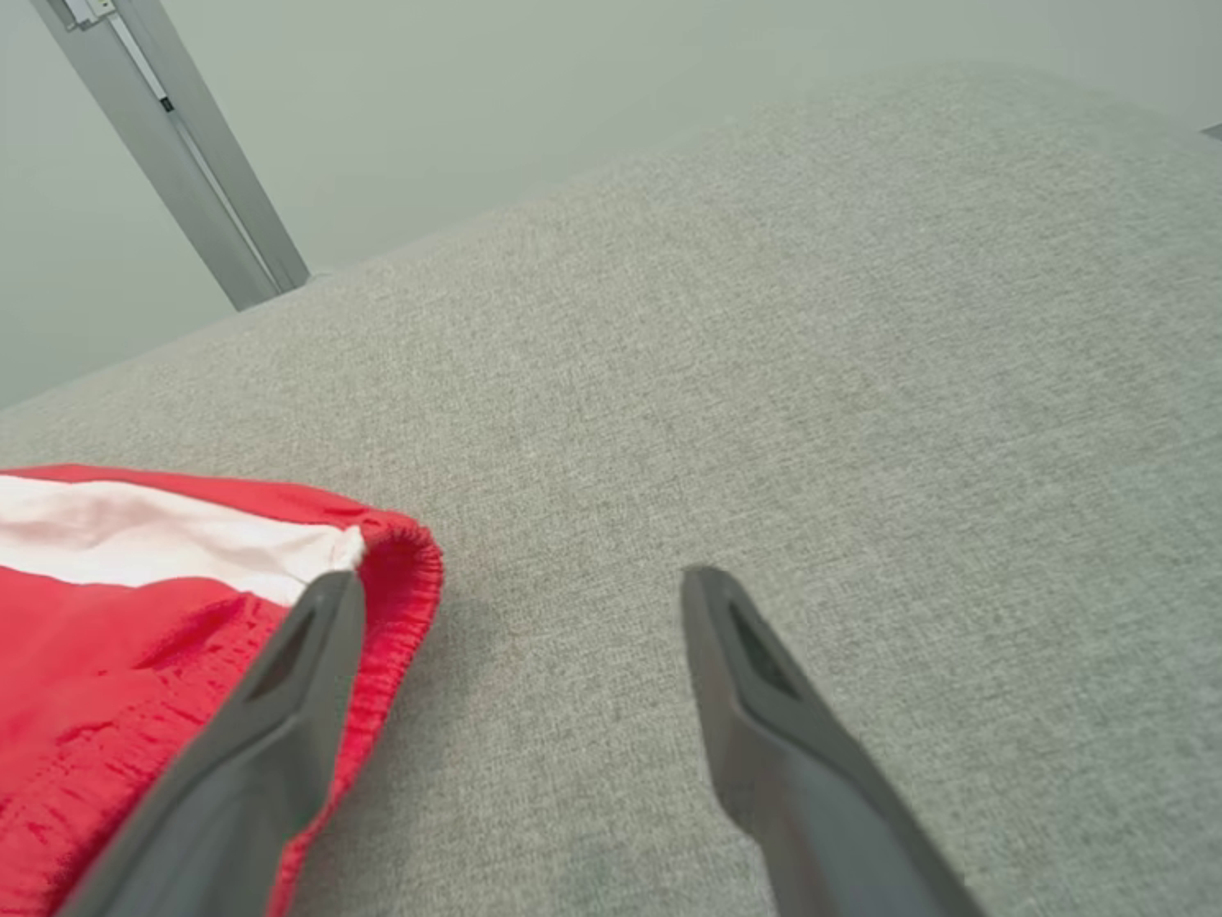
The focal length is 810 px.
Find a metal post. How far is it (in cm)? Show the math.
Position in the image: (166, 120)
Opposite edges: (117, 132), (202, 77)
Apparent size = sqrt((202 - 117)^2 + (132 - 77)^2) = 101 px
Actual size: about 7.1 cm
Depth = focal length * actual size / apparent size = 810 * 7.1 / 101 = 56.9 cm
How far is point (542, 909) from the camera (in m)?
0.144
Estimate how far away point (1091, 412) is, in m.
0.180
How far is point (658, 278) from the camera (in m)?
0.266
